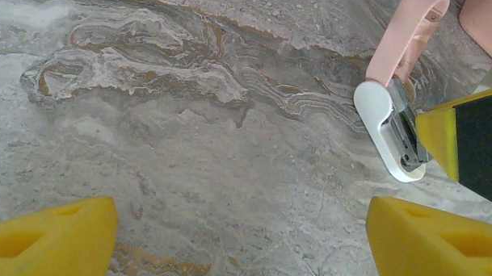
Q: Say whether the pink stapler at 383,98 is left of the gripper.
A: Nope
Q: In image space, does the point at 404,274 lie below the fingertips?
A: Yep
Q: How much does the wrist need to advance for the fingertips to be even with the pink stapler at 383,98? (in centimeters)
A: ~9.7 centimetres
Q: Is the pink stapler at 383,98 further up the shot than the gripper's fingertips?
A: Yep
